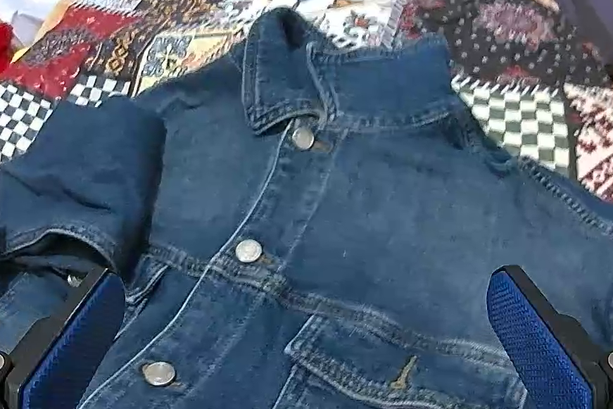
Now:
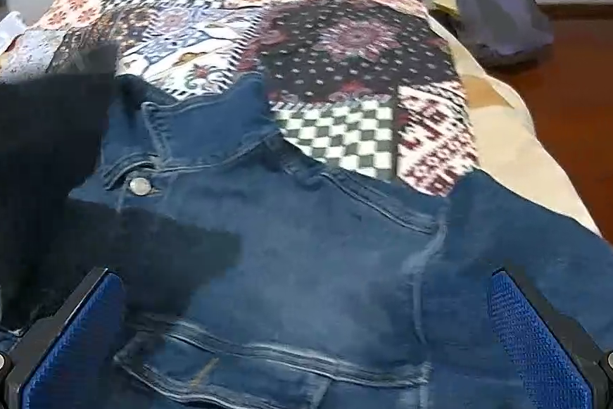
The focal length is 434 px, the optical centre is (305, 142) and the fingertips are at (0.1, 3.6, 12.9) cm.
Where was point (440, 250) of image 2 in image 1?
out of view
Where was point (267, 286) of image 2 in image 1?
[457, 275]
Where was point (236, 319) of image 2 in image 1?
[424, 309]
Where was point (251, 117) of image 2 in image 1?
[439, 83]
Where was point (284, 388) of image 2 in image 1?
[489, 392]
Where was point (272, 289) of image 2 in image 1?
[463, 279]
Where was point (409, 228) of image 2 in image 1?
[599, 233]
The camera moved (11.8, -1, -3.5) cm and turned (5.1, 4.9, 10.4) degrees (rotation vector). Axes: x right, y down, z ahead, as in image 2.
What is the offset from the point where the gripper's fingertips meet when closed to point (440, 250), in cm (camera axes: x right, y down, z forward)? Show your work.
In image 1: out of view, so can't triangulate
Depth by eye ~ 23.9 cm
Right of the camera ~ 7.9 cm
Down from the camera ~ 6.3 cm
Offset = (right, down, depth) - fingertips = (7.9, 6.3, 23.9) - (0.1, 3.6, 12.9) = (7.8, 2.7, 11.0) cm
If I closed now, would that point be between the fingertips? no
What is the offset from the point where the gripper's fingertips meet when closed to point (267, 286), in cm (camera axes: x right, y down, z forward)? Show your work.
In image 1: (457, 275)
Lens distortion: too large to triangulate
Depth by eye ~ 28.2 cm
Right of the camera ~ -2.6 cm
Down from the camera ~ 9.8 cm
Offset = (right, down, depth) - fingertips = (-2.6, 9.8, 28.2) - (0.1, 3.6, 12.9) = (-2.7, 6.2, 15.3) cm
If I closed now, would that point be between the fingertips? no
